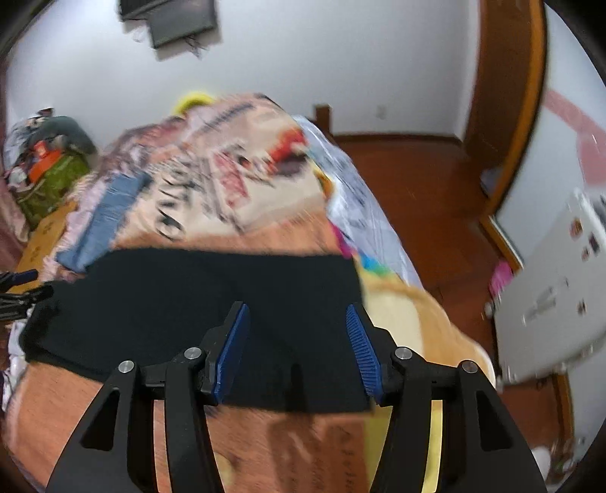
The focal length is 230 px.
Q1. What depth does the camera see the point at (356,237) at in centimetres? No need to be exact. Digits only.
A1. 34

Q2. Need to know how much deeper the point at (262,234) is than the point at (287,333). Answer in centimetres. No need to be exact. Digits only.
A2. 12

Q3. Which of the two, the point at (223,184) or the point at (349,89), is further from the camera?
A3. point at (349,89)

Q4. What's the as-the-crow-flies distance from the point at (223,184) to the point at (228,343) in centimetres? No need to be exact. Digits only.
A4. 36

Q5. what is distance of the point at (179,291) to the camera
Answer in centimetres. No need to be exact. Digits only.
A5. 24

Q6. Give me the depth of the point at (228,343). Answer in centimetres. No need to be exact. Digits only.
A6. 8

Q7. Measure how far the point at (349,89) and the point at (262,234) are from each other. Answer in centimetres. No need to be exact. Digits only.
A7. 146

